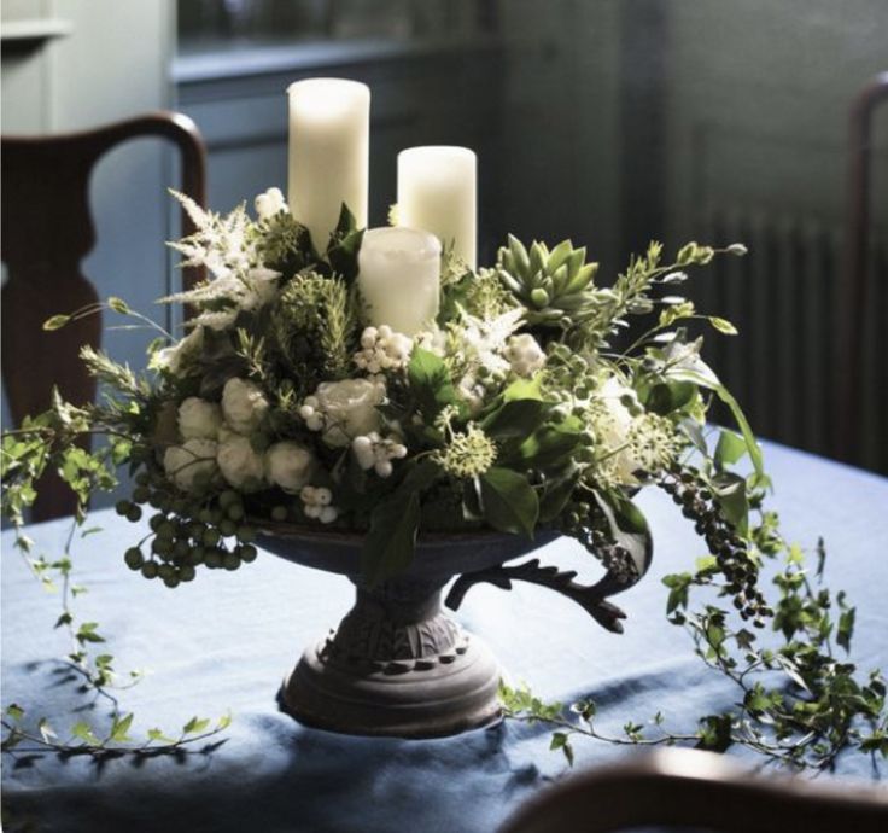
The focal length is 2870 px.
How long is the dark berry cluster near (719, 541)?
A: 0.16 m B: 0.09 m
A
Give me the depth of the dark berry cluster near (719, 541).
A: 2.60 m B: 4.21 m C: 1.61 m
A
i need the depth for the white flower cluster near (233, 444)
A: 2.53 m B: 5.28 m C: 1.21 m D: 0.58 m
A
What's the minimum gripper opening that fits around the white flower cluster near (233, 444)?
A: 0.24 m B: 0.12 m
B
